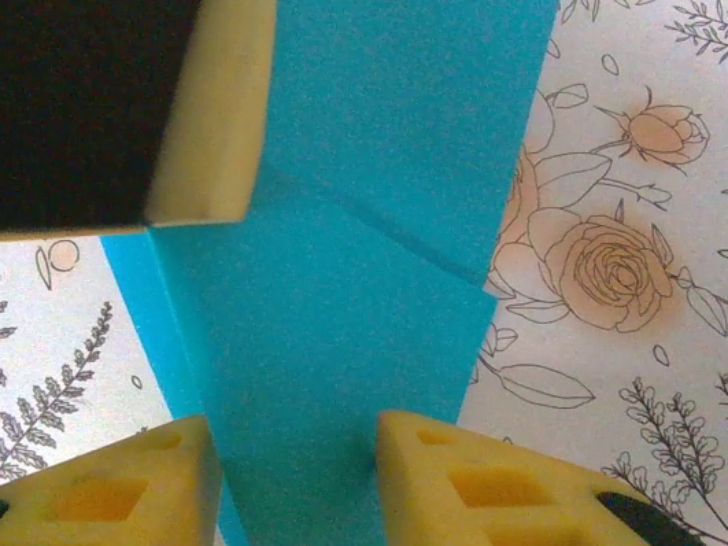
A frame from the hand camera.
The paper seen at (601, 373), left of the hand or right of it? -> Right
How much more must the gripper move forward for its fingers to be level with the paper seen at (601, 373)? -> 2.2 centimeters
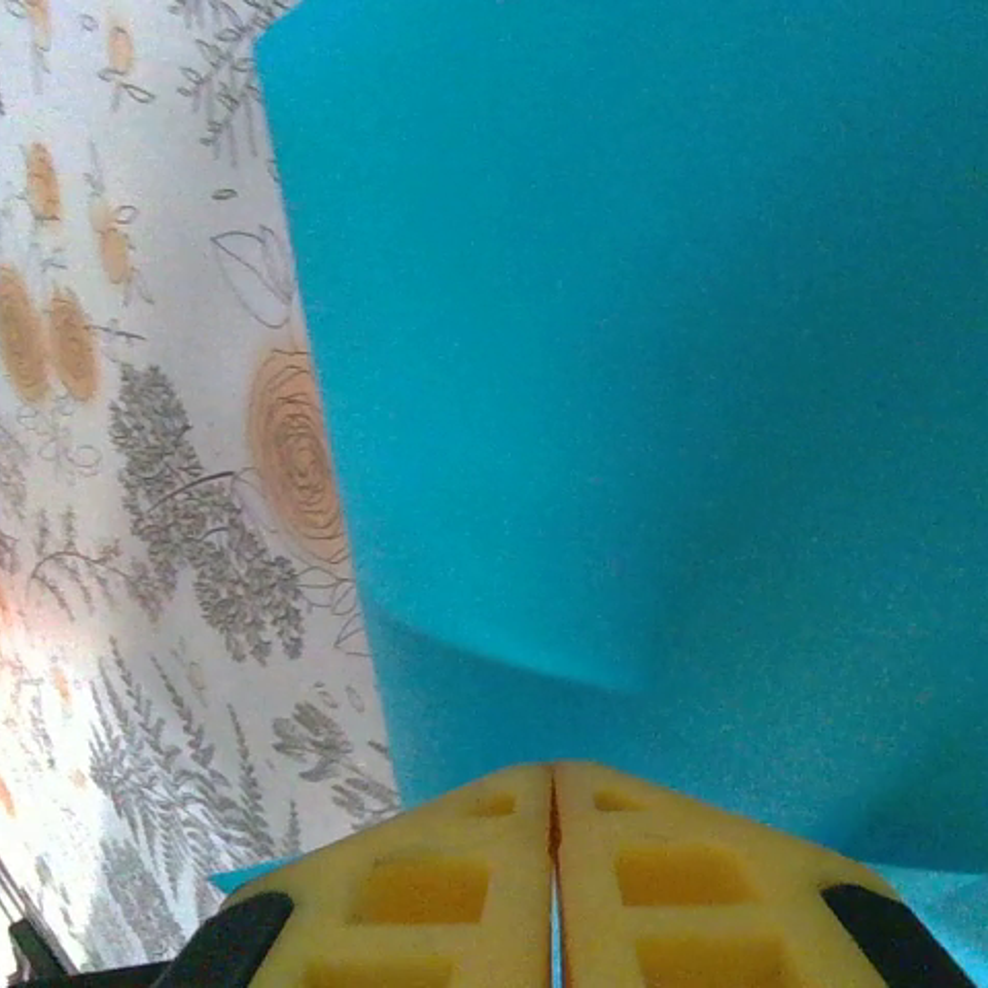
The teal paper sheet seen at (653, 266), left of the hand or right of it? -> Right
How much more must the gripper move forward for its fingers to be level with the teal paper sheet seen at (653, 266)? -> 2.0 centimeters
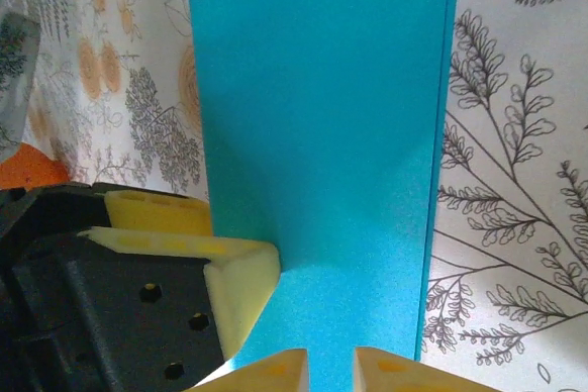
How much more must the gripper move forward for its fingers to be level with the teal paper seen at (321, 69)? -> 5.6 centimeters
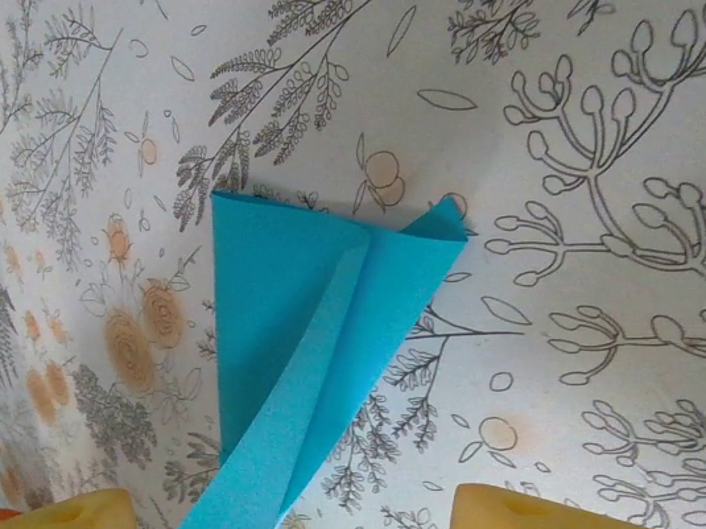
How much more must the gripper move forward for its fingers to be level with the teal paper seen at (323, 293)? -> 6.1 centimeters
